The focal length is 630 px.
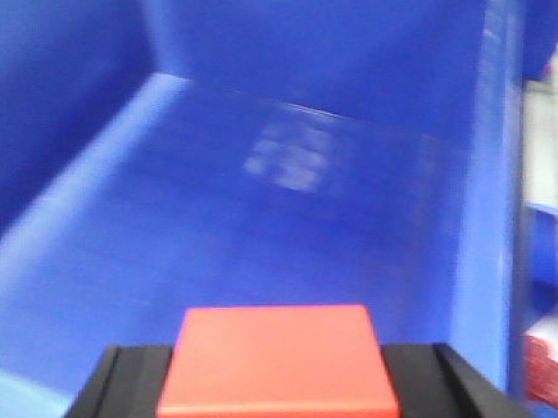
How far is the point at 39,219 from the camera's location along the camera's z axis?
0.482 m

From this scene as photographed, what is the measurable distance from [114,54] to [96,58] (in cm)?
2.9

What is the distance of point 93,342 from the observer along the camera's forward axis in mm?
411

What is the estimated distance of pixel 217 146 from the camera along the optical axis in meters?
0.570

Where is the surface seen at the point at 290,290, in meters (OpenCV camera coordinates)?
(0.008, 0.058, 0.455)

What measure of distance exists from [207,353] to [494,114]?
0.915 feet

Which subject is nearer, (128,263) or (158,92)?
(128,263)

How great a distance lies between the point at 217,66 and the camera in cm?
62.4

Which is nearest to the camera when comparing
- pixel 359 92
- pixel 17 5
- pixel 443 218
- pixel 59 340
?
pixel 59 340

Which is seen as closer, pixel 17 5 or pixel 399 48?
pixel 17 5

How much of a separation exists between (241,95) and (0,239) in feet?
0.885

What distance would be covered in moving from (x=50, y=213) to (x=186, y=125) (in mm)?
158

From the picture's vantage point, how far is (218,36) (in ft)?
1.984

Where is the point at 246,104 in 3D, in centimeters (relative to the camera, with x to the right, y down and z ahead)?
(-3.1, -10.1, 62.0)

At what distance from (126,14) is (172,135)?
0.396 ft

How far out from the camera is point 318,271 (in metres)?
0.471

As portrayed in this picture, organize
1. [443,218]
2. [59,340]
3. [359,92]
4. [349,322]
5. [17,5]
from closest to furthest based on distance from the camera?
[349,322] < [59,340] < [17,5] < [443,218] < [359,92]

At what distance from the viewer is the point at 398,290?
0.461 m

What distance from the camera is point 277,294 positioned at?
452 mm

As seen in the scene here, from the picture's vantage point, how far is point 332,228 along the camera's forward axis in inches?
19.85

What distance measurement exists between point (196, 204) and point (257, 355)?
41.7 cm

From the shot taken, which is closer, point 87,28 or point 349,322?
point 349,322

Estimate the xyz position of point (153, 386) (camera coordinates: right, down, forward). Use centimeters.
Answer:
(-2.0, 2.8, 9.9)
